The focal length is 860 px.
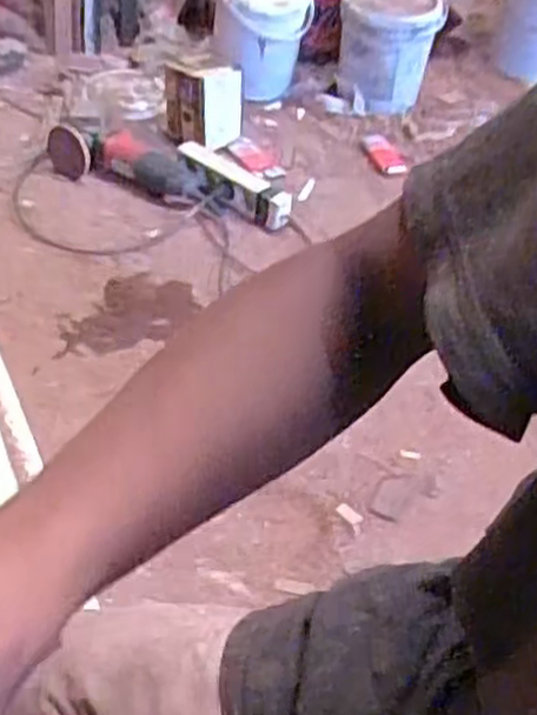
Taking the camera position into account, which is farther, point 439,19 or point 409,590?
point 439,19

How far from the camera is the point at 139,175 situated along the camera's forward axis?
152.0cm

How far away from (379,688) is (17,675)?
0.320m

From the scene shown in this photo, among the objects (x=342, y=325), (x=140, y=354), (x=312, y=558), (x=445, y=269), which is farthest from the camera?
(x=140, y=354)

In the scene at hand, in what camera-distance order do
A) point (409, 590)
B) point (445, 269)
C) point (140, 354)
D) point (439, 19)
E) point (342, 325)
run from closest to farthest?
point (445, 269)
point (342, 325)
point (409, 590)
point (140, 354)
point (439, 19)

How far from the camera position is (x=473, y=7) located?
187.1cm

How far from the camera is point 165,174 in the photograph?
1513mm

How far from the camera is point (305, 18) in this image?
174.0cm

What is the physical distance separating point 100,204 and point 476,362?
4.187 feet

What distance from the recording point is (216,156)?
5.168 ft

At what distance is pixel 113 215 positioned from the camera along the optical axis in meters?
1.465

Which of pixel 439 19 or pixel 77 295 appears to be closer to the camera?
pixel 77 295

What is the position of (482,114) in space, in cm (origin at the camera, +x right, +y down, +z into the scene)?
(44.1, -49.3, 189.4)

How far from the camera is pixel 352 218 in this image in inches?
62.25

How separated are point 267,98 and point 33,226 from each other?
55.0 centimetres

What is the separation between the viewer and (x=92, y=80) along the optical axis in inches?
70.39

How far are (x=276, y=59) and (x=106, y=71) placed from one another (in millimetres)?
354

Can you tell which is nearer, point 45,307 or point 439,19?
point 45,307

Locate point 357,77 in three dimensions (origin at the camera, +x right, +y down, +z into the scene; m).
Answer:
(0.167, -0.524, 1.742)

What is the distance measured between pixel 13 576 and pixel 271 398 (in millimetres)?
128

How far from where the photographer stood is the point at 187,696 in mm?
537

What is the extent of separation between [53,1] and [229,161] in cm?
79.4

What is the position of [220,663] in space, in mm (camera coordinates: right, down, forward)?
(-32, 207, 554)
